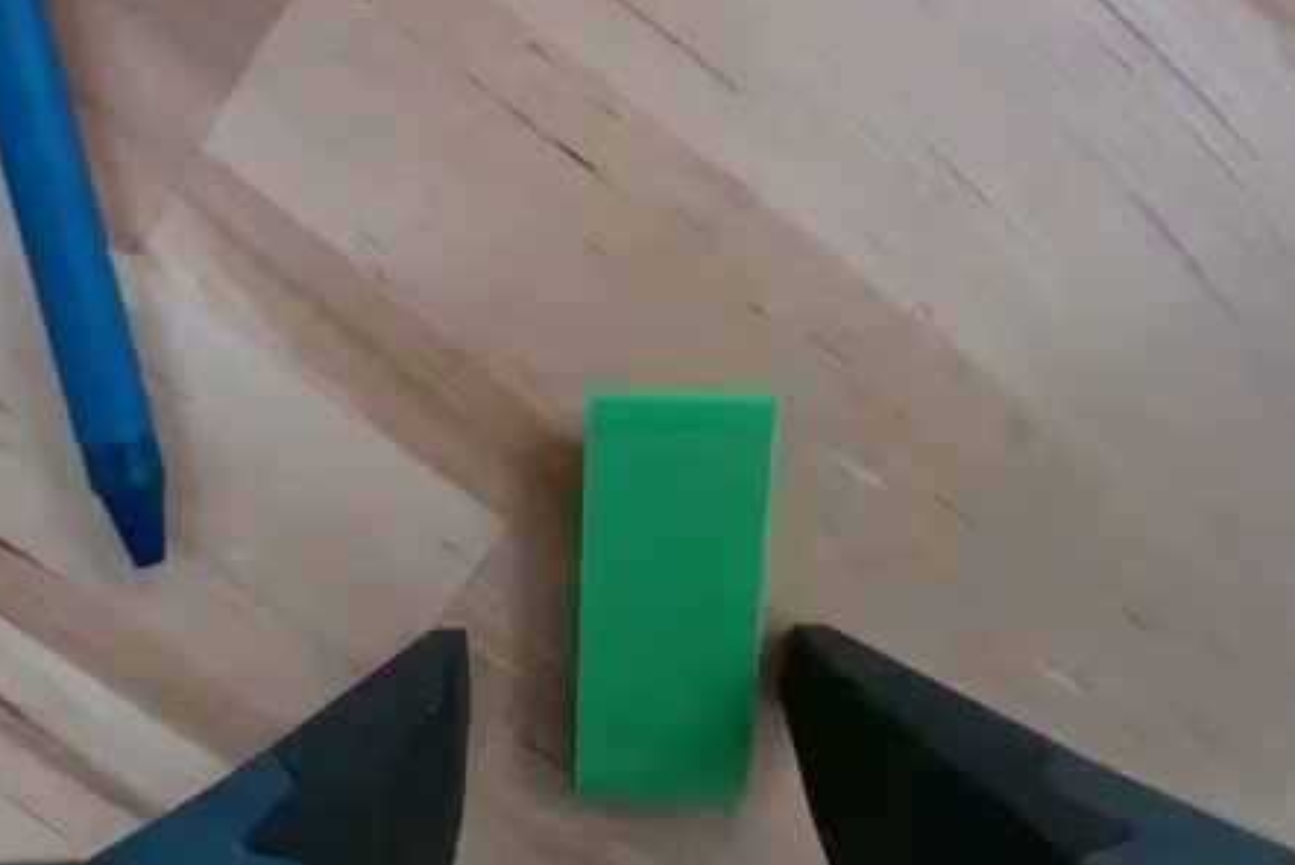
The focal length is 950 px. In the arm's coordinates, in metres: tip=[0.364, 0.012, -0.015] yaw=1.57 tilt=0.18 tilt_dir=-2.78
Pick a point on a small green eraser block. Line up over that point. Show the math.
Small green eraser block: pixel (684, 447)
Where the gripper would land: (648, 664)
Gap right in the picture ≈ 0.002 m
Gap up in the picture ≈ 0.027 m
Picture right, in the arm's axes = (cos(yaw), sin(yaw)) = (cos(1.57), sin(1.57)) = (0.001, 1.000)
Picture up, in the arm's axes = (-sin(yaw), cos(yaw)) = (-1.000, 0.001)
Move = gap right × picture right + gap up × picture up = 0.002 × (0.001, 1.000) + 0.027 × (-1.000, 0.001) = (-0.027, 0.002) m
Target = tip + move = (0.364, 0.012) + (-0.027, 0.002) = (0.337, 0.014) m
Length of the move = √((-0.027)² + 0.002²) = 0.027 m
Lined up before moving (within 0.02 m)? 0.027 ≥ 0.02, so no
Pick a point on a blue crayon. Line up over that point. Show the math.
Blue crayon: pixel (51, 151)
Where the gripper would land: (648, 664)
Gap right in the picture ≈ -0.057 m
Gap up in the picture ≈ 0.055 m
Picture right, in the arm's axes = (cos(yaw), sin(yaw)) = (cos(1.57), sin(1.57)) = (0.001, 1.000)
Picture up, in the arm's axes = (-sin(yaw), cos(yaw)) = (-1.000, 0.001)
Move = gap right × picture right + gap up × picture up = -0.057 × (0.001, 1.000) + 0.055 × (-1.000, 0.001) = (-0.055, -0.057) m
Target = tip + move = (0.364, 0.012) + (-0.055, -0.057) = (0.309, -0.045) m
Length of the move = √((-0.055)² + (-0.057)²) = 0.079 m
Lined up before moving (within 0.02 m)? 0.079 ≥ 0.02, so no
